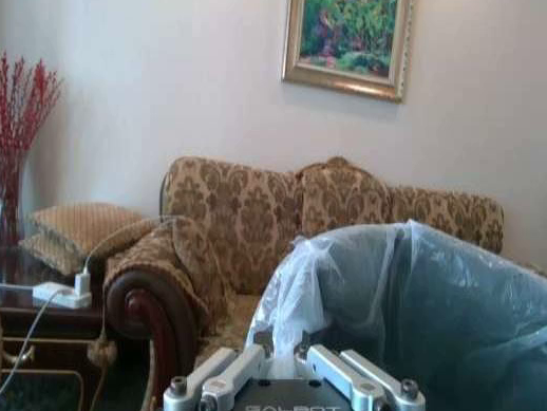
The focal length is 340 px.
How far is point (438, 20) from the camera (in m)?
2.175
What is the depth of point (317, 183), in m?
1.893
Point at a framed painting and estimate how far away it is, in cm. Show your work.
Position in the image: (350, 16)
Endpoints: (288, 25), (409, 36)
Apparent size = sqrt((409 - 288)^2 + (36 - 25)^2) = 121 px
Real size ≈ 76.9 cm
Depth = focal length * real size / apparent size = 340 * 76.9 / 121 = 216.1 cm
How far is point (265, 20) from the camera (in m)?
2.007
